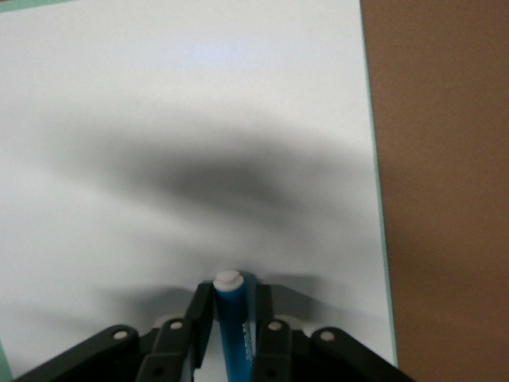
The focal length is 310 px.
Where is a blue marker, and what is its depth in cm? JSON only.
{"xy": [228, 282], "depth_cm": 15.1}
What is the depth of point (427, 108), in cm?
15.0
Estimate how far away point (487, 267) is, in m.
0.165
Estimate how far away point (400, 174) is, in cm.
15.5
